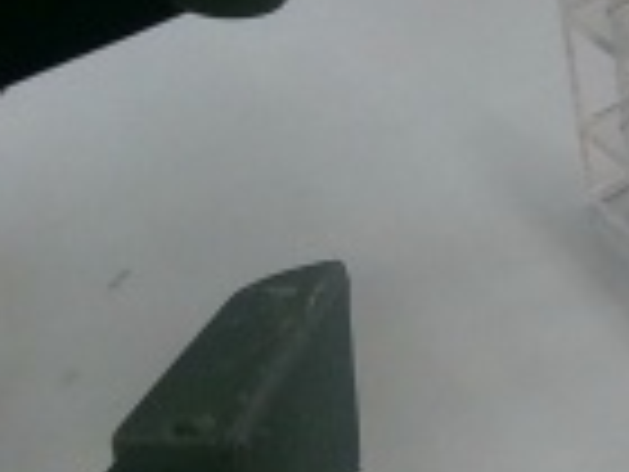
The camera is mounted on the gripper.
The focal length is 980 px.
distance from camera to the point at 617,60 (centimetres): 24.4
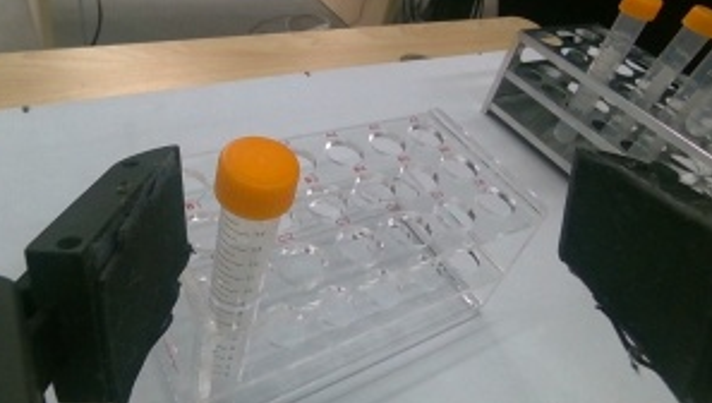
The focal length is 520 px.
distance from camera to the point at 171,250 (centimetres): 8.8
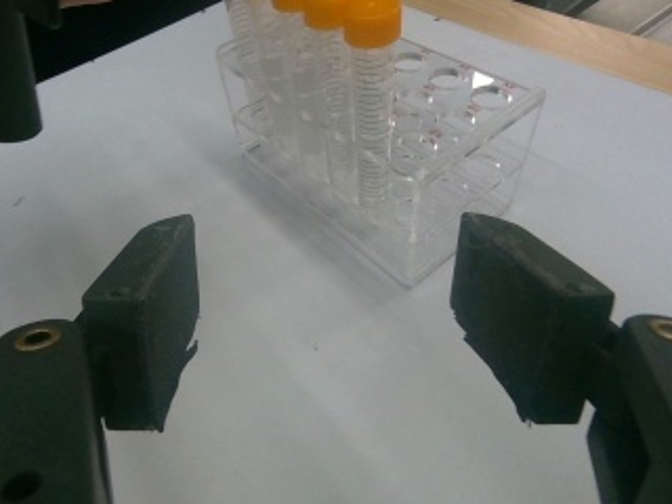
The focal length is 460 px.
distance from camera to the point at 80,171 (centimetres): 30.7
